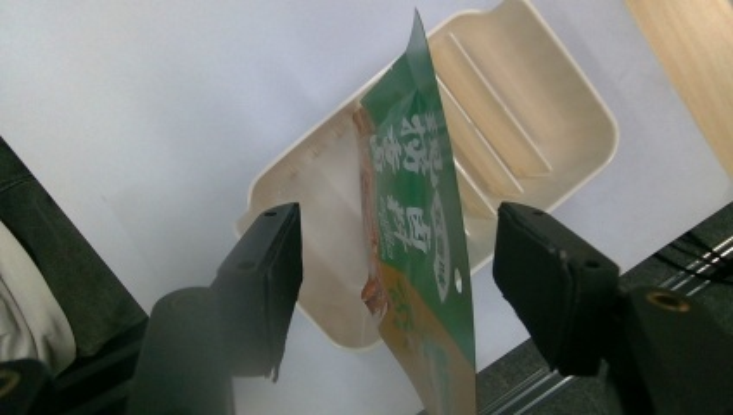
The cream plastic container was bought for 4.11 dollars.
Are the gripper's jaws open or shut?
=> Open
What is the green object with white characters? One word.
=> Packet
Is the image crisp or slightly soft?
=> Slightly soft
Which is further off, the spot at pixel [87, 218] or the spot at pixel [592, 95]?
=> the spot at pixel [87, 218]
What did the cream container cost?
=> 4.11 dollars
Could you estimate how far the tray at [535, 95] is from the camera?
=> Approximately 28.8 cm.
